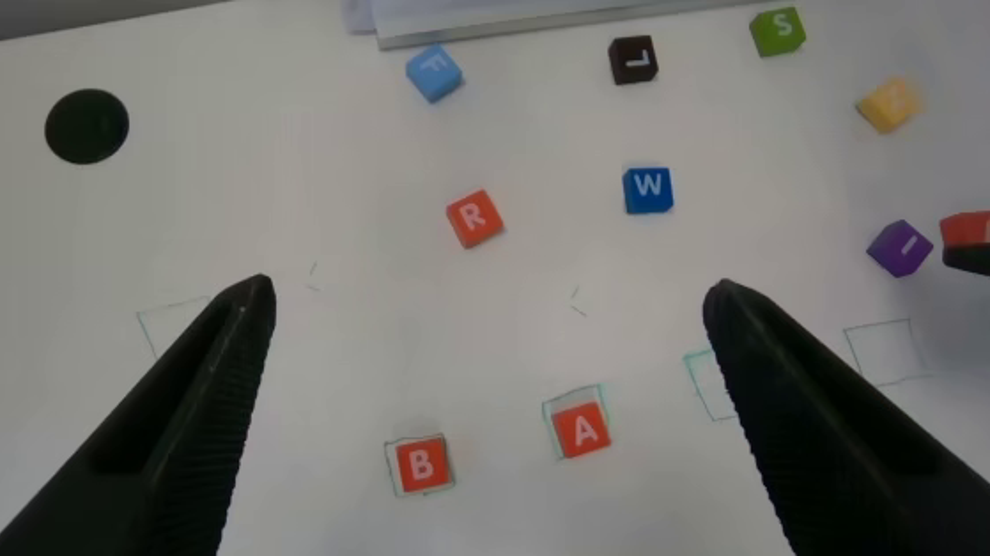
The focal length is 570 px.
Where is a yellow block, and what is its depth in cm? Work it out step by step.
Position in the image: (888, 103)
Edges: (877, 85), (906, 123)
Apparent span = sqrt((906 - 877)**2 + (123 - 85)**2) = 48 px
Real span ~ 3.6 cm
Depth = focal length * real span / apparent span = 570 * 3.6 / 48 = 42.8 cm
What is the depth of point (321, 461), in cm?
37.7
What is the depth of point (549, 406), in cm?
39.1
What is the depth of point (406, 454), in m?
0.368
